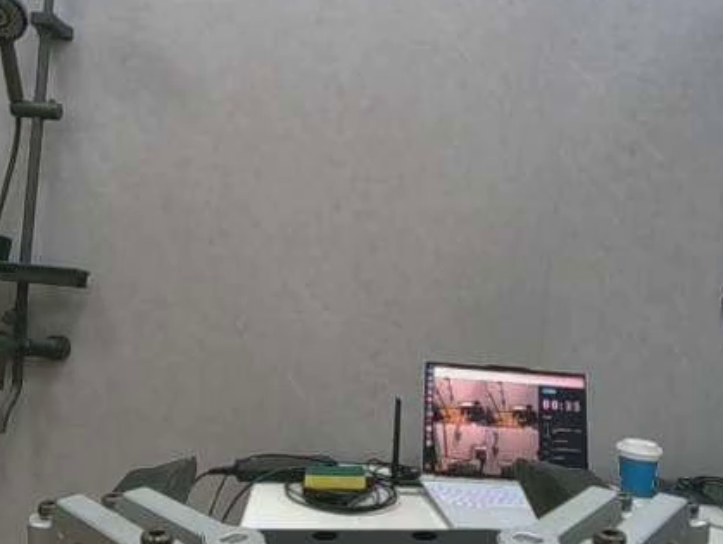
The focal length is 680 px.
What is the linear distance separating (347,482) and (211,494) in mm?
437

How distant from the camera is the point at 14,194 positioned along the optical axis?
1.511 metres

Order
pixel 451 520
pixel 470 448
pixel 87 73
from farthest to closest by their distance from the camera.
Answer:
1. pixel 87 73
2. pixel 470 448
3. pixel 451 520

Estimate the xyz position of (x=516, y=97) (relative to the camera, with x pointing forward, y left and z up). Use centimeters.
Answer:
(160.2, -35.6, 39.9)

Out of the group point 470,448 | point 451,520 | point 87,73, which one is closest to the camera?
point 451,520

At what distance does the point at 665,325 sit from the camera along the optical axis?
159.9cm

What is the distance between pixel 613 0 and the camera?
162.8 cm

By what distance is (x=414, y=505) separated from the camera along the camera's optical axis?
3.983 feet

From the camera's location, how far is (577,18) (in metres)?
1.620

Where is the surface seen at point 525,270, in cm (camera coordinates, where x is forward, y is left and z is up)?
(158.3, -37.6, 0.1)

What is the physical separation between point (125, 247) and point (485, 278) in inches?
32.69

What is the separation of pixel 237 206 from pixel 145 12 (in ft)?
1.608

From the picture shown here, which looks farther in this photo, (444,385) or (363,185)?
(363,185)

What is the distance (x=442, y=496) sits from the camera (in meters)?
1.217

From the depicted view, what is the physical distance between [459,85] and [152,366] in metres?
0.957

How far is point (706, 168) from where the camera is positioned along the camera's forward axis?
162.4cm

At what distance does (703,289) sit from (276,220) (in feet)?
3.291

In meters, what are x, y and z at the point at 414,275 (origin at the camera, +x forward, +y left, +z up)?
(1.566, -0.121, -0.010)

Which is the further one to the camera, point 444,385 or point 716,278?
point 716,278

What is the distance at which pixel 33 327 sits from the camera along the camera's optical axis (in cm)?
149.9

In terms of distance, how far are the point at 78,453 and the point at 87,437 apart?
4.1 centimetres

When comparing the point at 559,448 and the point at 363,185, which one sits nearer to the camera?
the point at 559,448

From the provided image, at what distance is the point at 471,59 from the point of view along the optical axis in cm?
159.9
